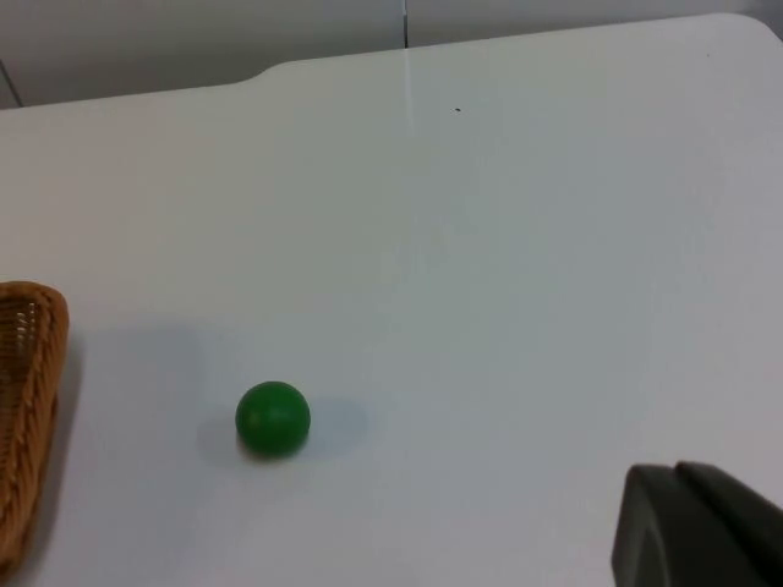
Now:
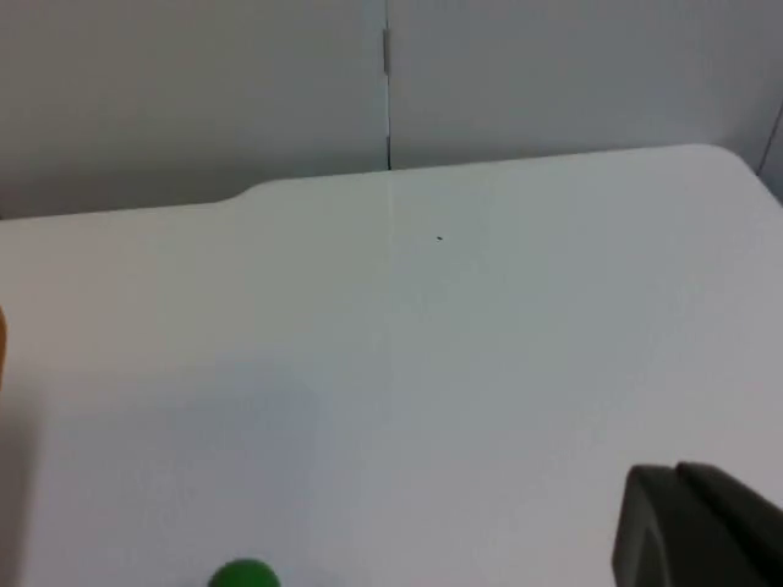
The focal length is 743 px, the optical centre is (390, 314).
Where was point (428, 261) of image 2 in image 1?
[447, 129]
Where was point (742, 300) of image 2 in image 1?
[764, 153]
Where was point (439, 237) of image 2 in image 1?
[458, 109]
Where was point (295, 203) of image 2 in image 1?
[312, 81]
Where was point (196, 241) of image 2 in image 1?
[215, 119]
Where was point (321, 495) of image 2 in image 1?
[344, 338]
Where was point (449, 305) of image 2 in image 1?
[468, 168]
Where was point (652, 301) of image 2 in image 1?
[673, 157]
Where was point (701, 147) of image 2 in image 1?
[725, 14]
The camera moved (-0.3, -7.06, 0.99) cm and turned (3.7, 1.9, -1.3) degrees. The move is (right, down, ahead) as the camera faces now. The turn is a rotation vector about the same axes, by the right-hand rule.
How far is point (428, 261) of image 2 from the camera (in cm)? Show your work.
In image 1: (447, 129)
Lens distortion: small
Corrected for the turn = (447, 129) rotated by (-3.7, -1.9, 1.3) degrees = (425, 181)
Parallax in y = 181 - 261 = -80 px
Pixels from centre = 181 - 314 = -133 px
Depth = (focal length × move down - pixels from centre × move ahead) / parallax = (743 × (-7.06) - (-133) × 0.99) / (-80) = (-5245.58 - (-131.67)) / (-80) = -5113.91 / (-80) = 63.9 cm
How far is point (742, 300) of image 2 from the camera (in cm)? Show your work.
In image 1: (764, 153)
Lens distortion: small
Corrected for the turn = (764, 153) rotated by (-3.7, -1.9, 1.3) degrees = (733, 213)
Parallax in y = 213 - 300 = -87 px
Pixels from centre = 213 - 314 = -101 px
Depth = (focal length × move down - pixels from centre × move ahead) / parallax = (743 × (-7.06) - (-101) × 0.99) / (-87) = (-5245.58 - (-99.99)) / (-87) = -5145.59 / (-87) = 59.1 cm
